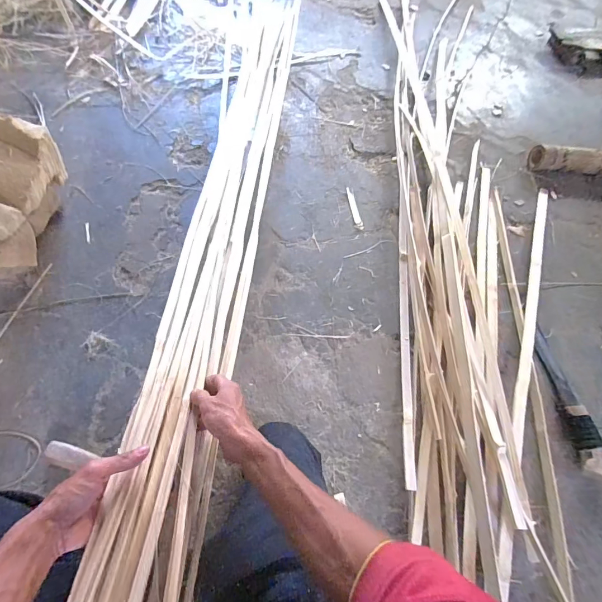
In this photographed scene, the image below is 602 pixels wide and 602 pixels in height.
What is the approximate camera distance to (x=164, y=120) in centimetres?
105.0

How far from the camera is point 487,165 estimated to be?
115.6 cm

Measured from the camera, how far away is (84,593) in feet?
1.081

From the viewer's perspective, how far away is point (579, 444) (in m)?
0.807

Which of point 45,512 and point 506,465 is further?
point 506,465

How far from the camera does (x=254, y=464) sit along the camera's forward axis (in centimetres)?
39.0

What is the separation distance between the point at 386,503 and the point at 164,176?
36.71 inches

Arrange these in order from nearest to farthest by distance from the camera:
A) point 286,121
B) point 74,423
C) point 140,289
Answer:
point 74,423
point 140,289
point 286,121

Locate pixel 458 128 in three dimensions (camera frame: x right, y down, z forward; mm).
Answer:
(510, -563, 1201)

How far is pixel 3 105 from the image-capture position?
0.958 m

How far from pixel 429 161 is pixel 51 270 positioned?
101.4 centimetres

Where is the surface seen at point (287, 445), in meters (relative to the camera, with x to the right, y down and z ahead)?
(-0.025, 0.250, 0.645)

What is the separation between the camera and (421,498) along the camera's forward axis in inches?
28.31

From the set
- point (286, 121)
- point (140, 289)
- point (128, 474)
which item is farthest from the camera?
point (286, 121)

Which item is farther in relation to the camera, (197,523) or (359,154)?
(359,154)

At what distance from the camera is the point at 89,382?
0.727 m

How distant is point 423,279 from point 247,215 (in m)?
0.462

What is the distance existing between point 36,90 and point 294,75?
0.783 metres

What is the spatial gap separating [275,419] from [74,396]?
40.2cm

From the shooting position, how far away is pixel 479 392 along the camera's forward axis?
786 mm

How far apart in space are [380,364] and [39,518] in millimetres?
666

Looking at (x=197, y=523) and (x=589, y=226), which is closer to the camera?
(x=197, y=523)

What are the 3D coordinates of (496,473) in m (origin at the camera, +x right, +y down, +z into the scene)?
(0.368, 0.325, 0.720)
